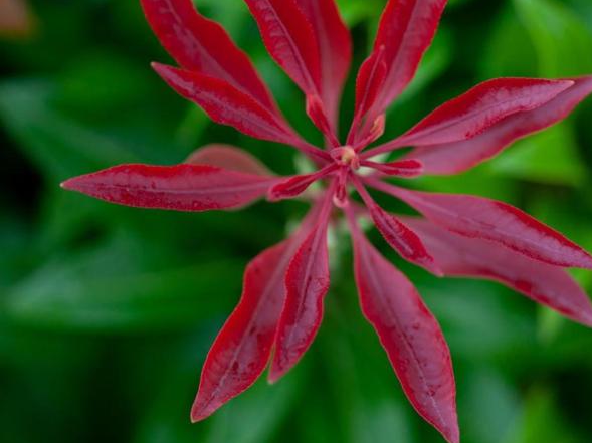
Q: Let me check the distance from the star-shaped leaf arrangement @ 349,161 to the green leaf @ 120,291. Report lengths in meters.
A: 0.139 m.
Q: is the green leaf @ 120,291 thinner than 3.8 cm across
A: Yes.
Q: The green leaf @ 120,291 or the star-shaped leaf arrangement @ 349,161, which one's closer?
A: The star-shaped leaf arrangement.
